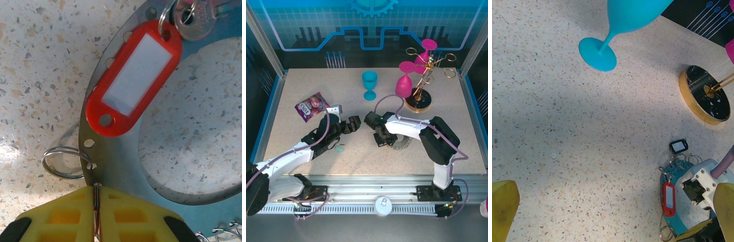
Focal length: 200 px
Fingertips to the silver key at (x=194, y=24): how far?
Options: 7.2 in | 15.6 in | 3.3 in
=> 3.3 in
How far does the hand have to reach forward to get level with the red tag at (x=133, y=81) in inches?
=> 0.3 in
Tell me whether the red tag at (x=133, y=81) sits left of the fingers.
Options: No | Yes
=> No
